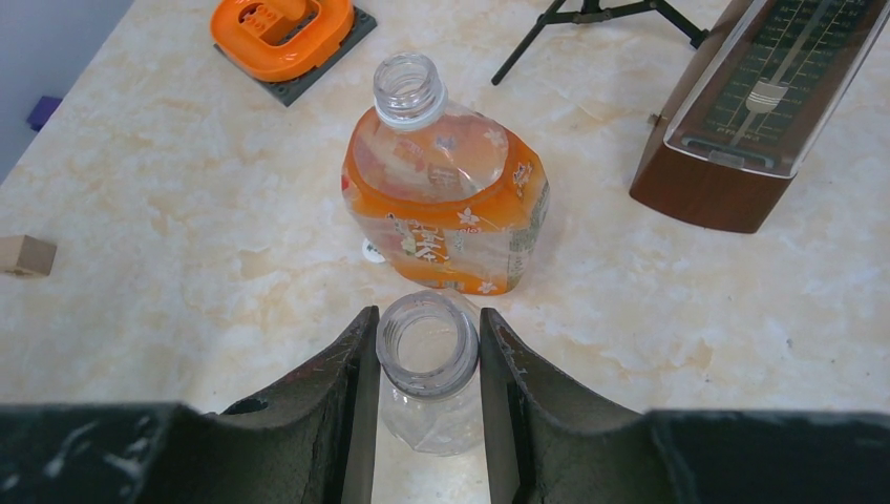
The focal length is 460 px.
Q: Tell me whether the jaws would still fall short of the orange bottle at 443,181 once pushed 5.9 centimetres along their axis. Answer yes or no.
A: yes
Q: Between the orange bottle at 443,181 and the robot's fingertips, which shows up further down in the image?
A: the robot's fingertips
